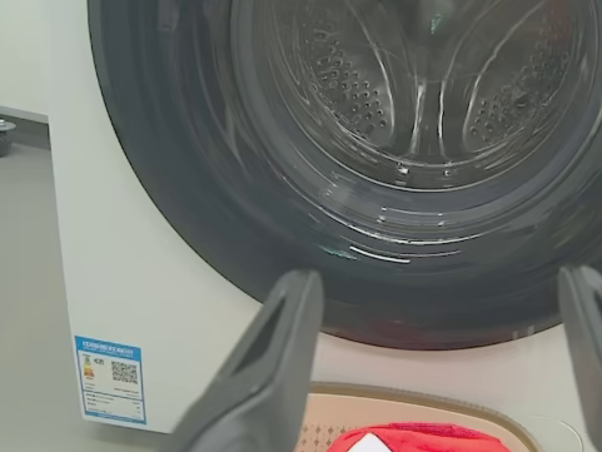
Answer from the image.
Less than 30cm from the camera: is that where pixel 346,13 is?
No
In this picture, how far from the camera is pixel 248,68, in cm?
I'd estimate 53.1cm.
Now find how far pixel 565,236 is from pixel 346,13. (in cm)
Approximately 26.6cm.
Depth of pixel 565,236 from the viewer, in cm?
Its depth is about 47.6cm.
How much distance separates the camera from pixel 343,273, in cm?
Looks like 54.3cm.
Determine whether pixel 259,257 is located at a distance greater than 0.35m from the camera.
Yes
